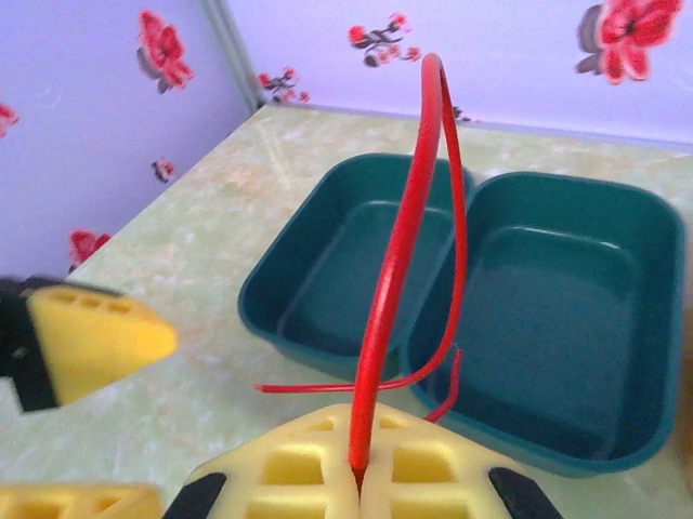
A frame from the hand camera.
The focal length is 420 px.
Range to the surface at (592, 498) (millimetres)? Reply in plain English.
Around 270 mm.
Need the closer of the surface at (171, 347) and the surface at (73, 434) to the camera. Reply in plain English.
The closer one is the surface at (171, 347).
In terms of distance from the camera, by what margin does the surface at (337, 180) exceed the surface at (401, 418) (millimetres)? Reply in plain English.
Around 389 mm deeper.
Along the viewing direction, how far away is the surface at (165, 120) (millimetres)? Reply in plain English.
Estimated at 702 mm.
I want to know how far the surface at (198, 200) is from the camera. Answer in millimetres. Reply in plain English.
Looks like 614 mm.
Distance from the surface at (337, 180) to the surface at (198, 200) (millimetres)? Reply in plain English.
It comes to 251 mm.
